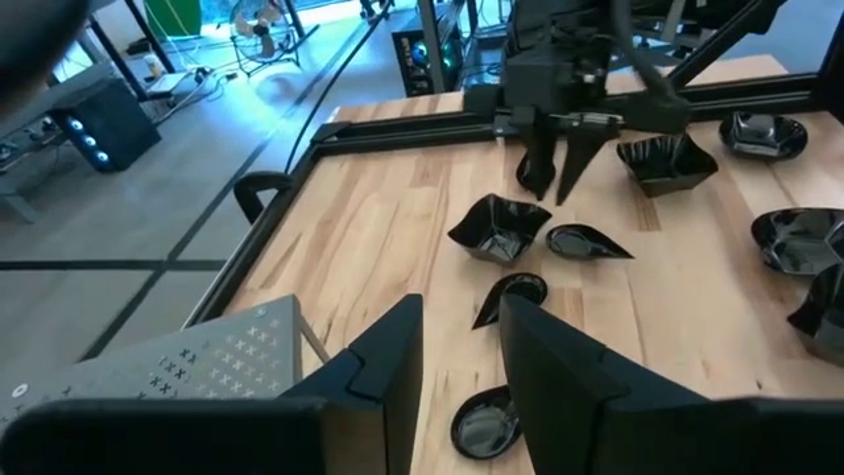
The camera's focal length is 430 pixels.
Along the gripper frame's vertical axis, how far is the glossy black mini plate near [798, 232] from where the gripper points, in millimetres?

70 mm down

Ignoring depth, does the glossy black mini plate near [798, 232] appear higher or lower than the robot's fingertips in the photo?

Higher

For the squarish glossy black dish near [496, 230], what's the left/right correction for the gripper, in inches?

2.7 in right

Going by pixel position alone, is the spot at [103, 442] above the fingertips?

No

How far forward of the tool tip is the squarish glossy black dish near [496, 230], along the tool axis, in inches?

Approx. 14.1 in

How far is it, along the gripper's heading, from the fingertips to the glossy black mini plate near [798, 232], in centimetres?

Approx. 27.4 cm

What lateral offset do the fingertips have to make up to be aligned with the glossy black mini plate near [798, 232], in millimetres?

334 mm right

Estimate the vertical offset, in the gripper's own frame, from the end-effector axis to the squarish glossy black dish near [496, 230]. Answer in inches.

3.8 in down

